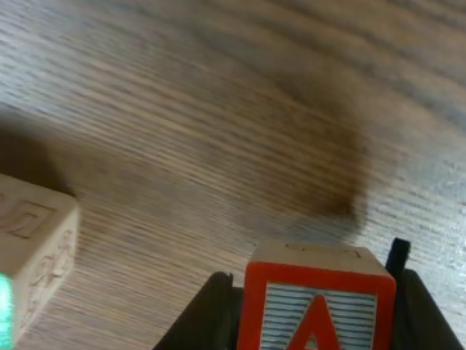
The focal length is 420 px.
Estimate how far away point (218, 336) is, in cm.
7.3
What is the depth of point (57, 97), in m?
0.104
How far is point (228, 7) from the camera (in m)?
0.090
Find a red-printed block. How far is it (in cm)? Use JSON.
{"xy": [319, 288], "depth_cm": 7.8}
